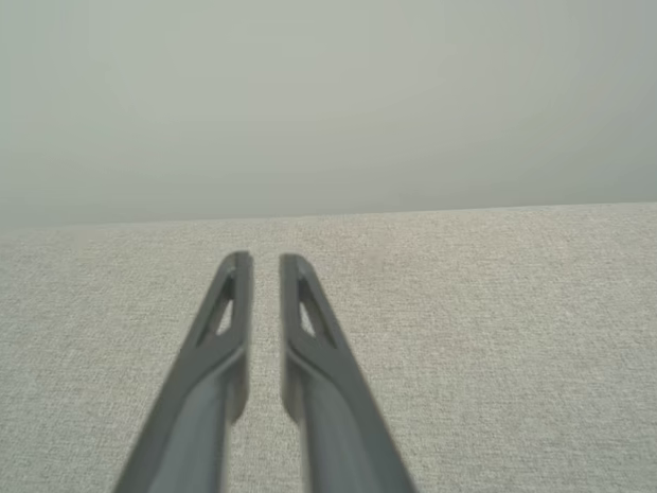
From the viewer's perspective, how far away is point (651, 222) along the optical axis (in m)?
0.445

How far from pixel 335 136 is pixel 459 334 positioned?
389 mm

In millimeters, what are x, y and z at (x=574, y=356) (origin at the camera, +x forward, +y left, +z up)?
(308, -132, -59)

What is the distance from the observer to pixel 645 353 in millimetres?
310

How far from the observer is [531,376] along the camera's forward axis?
29.5 cm

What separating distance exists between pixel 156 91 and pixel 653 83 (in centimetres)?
57.1

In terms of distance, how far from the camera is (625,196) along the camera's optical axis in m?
0.684

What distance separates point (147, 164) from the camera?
27.36 inches

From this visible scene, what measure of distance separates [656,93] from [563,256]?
1.110 ft

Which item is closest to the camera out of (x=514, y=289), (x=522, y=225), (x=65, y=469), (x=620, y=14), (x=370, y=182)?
(x=65, y=469)

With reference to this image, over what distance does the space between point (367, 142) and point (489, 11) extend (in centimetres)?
19.4

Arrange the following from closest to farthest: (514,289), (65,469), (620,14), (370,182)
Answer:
(65,469) < (514,289) < (620,14) < (370,182)

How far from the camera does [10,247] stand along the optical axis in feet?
1.470

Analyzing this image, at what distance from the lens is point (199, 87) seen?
62.9 centimetres

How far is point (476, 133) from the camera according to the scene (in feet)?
2.122

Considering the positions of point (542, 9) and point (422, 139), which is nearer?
point (542, 9)

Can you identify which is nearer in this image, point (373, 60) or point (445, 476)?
point (445, 476)

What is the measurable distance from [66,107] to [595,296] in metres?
0.639

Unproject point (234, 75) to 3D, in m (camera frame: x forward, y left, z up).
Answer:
(0.620, 0.115, 0.210)

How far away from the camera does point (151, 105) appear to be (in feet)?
2.122

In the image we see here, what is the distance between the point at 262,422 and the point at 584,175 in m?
0.555

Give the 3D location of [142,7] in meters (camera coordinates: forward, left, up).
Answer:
(0.577, 0.219, 0.284)
